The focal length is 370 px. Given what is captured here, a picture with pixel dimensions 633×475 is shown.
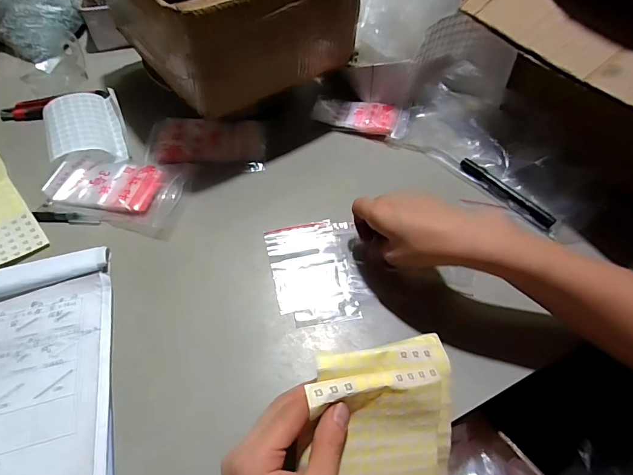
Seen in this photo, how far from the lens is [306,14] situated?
1.406ft

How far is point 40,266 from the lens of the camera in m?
0.384

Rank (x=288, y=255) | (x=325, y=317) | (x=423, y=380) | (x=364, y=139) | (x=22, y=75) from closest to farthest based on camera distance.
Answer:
(x=423, y=380) → (x=325, y=317) → (x=288, y=255) → (x=364, y=139) → (x=22, y=75)

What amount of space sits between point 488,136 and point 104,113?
1.772 ft

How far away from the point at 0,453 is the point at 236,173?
1.189 feet

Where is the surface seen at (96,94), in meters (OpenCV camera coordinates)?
(-0.324, -0.210, 0.539)

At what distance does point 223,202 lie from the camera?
46.5 centimetres

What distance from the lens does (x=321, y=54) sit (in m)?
0.493

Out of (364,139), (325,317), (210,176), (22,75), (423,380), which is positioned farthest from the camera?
(22,75)

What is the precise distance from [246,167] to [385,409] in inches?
13.40

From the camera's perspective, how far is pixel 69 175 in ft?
1.510

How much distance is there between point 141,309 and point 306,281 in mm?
176

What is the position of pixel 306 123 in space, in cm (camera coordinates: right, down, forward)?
(-1.5, -17.3, 56.4)

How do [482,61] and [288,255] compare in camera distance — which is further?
[482,61]

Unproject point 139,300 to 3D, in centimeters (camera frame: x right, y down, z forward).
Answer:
(-18.8, 6.7, 38.6)

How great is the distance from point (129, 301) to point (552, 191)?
20.13 inches

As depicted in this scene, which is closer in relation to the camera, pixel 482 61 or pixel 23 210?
pixel 23 210

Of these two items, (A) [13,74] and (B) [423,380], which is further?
(A) [13,74]

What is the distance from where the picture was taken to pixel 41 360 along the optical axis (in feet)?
1.100

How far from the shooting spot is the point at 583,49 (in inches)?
15.85

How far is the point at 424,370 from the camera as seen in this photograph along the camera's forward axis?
0.312 m

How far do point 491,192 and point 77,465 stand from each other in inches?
20.36

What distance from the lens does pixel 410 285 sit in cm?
42.9
